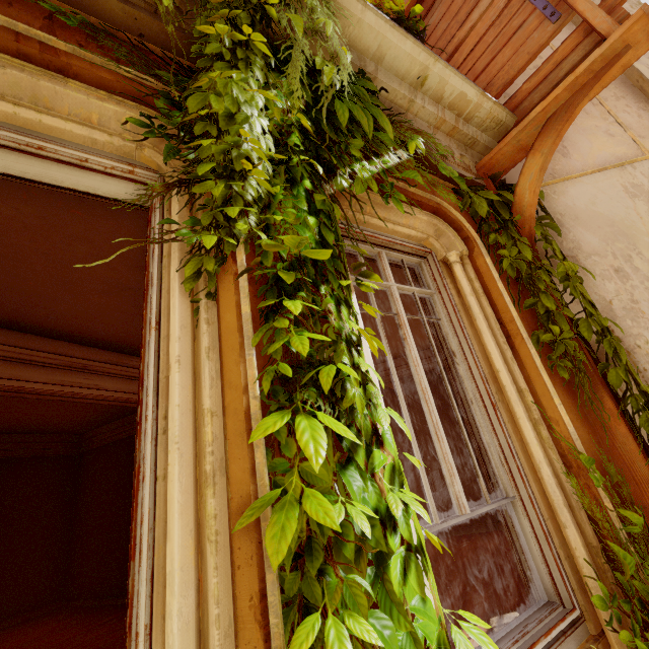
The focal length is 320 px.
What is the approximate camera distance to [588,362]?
8.07 ft

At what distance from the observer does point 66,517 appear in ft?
26.8

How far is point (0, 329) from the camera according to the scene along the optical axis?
12.7 feet

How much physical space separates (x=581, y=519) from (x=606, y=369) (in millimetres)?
1081

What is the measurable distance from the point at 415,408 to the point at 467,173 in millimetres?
5696

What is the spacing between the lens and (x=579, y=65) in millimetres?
2807

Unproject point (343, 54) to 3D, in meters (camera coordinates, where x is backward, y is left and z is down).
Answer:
(-2.04, -0.12, -1.70)

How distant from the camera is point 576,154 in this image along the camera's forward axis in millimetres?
3516

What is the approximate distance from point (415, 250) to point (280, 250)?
173 centimetres

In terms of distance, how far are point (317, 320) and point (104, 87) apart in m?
1.57

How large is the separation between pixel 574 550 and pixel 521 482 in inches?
16.6

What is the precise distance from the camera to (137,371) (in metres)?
5.17

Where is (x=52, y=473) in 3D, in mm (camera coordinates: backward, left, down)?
(-8250, 6922, 3777)

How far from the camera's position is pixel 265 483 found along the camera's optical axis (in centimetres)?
106

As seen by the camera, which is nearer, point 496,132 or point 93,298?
point 496,132

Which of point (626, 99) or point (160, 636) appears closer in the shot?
point (160, 636)

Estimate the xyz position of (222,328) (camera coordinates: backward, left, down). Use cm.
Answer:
(-131, 41, 1)

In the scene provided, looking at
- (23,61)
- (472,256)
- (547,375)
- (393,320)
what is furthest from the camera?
(393,320)

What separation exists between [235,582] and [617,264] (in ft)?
12.4

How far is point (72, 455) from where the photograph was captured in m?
8.76

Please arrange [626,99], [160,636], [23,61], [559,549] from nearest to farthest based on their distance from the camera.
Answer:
1. [160,636]
2. [23,61]
3. [559,549]
4. [626,99]

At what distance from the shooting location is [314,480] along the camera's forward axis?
3.49 feet

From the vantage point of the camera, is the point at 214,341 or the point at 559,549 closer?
the point at 214,341
